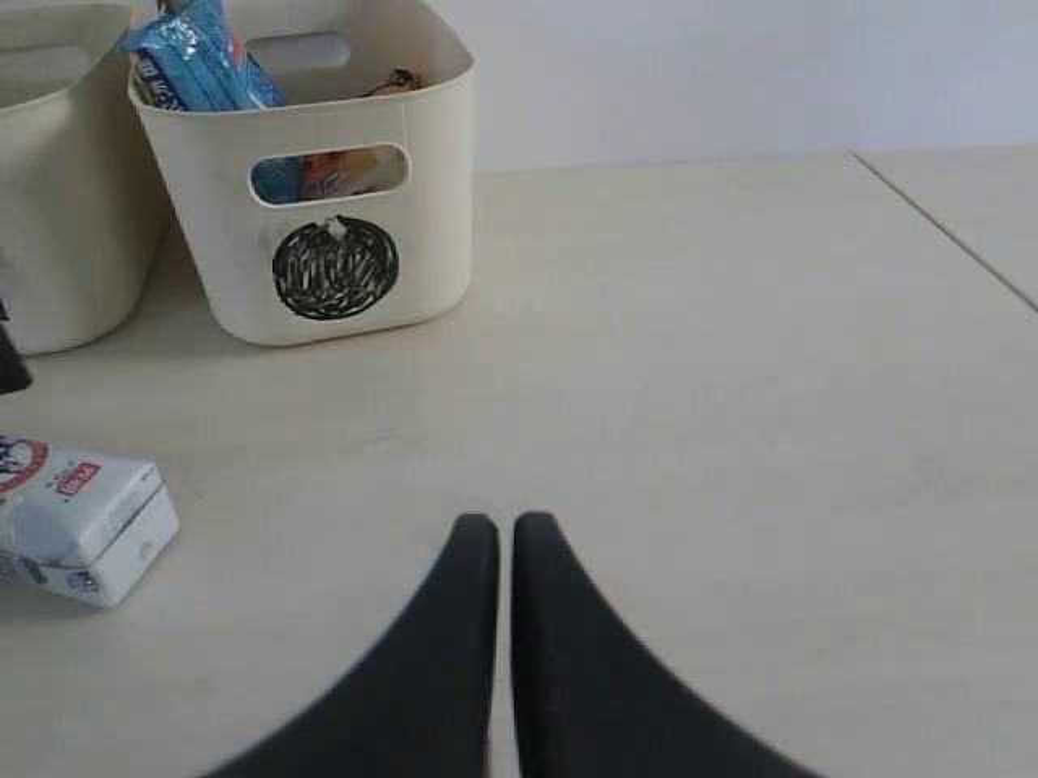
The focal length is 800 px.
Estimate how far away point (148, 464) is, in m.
0.329
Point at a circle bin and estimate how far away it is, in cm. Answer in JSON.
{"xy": [412, 226], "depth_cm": 43.7}
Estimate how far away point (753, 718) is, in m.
0.283
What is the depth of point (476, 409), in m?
0.421
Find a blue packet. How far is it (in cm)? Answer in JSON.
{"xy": [192, 65], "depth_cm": 41.8}
